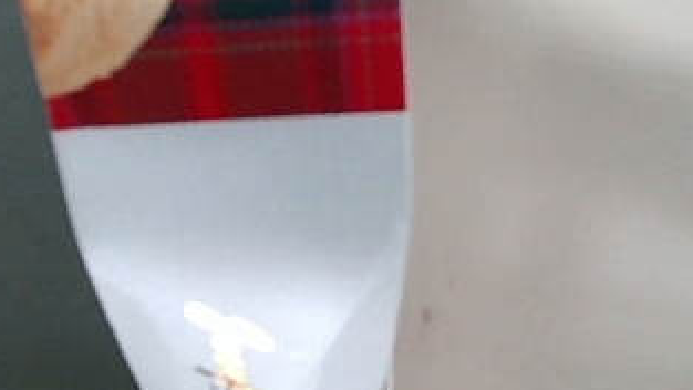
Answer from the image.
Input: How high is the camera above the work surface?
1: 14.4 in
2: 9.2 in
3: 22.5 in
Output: 2: 9.2 in
